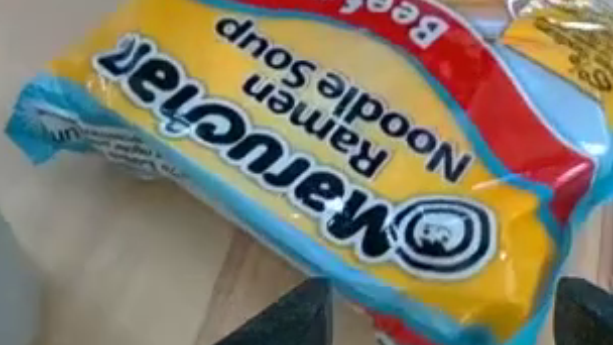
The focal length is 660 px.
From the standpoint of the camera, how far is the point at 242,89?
158 mm

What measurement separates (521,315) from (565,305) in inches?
1.32

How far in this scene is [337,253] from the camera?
0.449 feet

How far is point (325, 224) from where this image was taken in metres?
0.14

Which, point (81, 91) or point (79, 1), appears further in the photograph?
point (79, 1)

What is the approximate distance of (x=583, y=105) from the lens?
0.485ft

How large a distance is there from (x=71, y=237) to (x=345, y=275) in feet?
0.24

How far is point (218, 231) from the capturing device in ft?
0.56

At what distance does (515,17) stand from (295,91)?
5.9 centimetres

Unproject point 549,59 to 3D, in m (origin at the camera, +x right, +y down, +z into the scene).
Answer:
(0.059, -0.028, 0.154)

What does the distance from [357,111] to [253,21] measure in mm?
38

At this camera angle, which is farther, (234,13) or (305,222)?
(234,13)

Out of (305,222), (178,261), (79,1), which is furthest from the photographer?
(79,1)

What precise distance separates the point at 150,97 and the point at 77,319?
0.178ft

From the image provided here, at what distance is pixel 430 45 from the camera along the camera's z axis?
15.7cm

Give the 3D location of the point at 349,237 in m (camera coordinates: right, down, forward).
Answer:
(0.009, 0.014, 0.138)

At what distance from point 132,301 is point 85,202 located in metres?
0.03

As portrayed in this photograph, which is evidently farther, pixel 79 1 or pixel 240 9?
pixel 79 1

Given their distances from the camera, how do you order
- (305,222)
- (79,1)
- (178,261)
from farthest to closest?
(79,1), (178,261), (305,222)

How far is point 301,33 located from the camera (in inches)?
6.46

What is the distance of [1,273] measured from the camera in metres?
0.13

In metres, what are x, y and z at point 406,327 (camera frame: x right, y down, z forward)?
(0.021, 0.032, 0.133)

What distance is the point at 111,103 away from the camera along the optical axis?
0.16m
